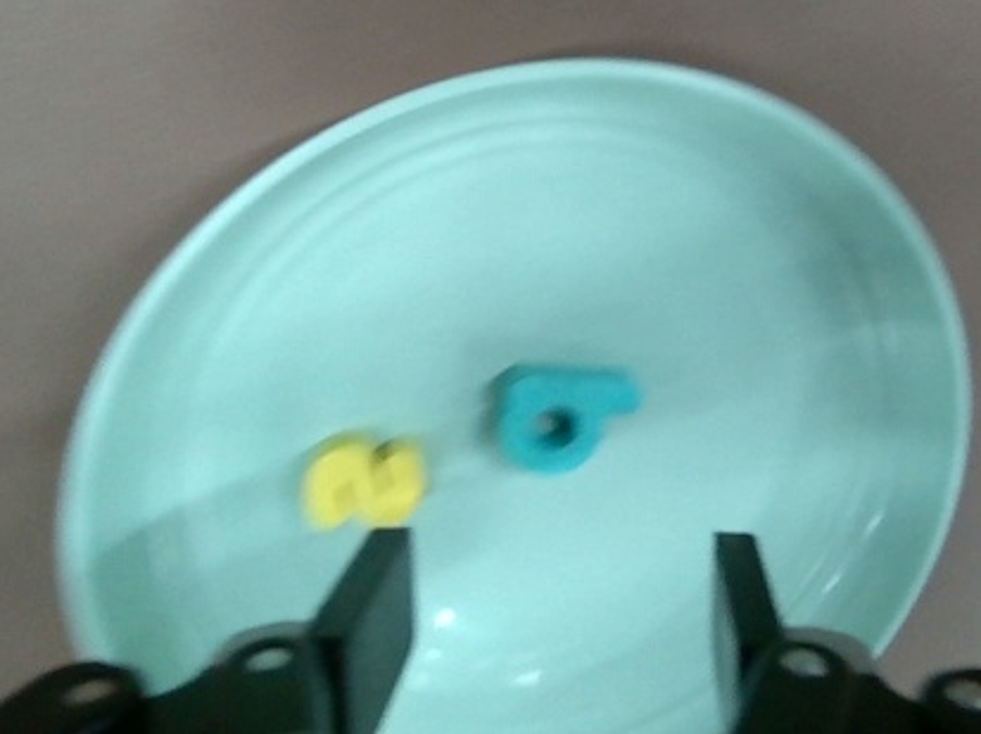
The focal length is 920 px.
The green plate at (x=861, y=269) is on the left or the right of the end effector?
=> right
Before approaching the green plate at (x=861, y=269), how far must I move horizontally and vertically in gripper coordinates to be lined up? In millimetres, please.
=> right: 67, up: 47
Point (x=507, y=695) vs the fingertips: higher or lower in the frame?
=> lower
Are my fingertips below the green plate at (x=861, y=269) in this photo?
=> yes
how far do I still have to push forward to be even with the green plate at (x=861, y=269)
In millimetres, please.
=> 60
